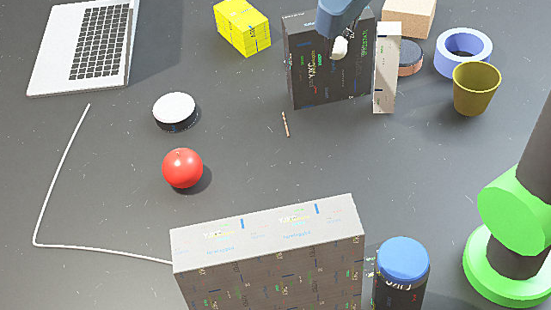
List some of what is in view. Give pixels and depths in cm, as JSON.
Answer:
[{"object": "jar", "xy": [400, 281], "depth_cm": 76.1}, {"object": "box", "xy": [410, 10], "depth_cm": 124.2}]

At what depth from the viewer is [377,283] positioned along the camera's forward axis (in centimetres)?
80.3

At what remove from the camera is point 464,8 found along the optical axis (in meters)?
1.331

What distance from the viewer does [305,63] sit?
108.4cm

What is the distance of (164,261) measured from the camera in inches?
38.05

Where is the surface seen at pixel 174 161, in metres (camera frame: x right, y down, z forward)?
(-0.177, 0.012, 1.022)

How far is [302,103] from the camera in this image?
1160 millimetres

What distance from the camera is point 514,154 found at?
41.53 inches

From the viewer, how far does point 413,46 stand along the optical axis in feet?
3.968

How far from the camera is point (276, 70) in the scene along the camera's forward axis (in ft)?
4.104

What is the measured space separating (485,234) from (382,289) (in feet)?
0.729

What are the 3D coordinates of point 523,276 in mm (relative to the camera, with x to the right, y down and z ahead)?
(356, 174, 853)

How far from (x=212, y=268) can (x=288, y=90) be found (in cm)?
62.6
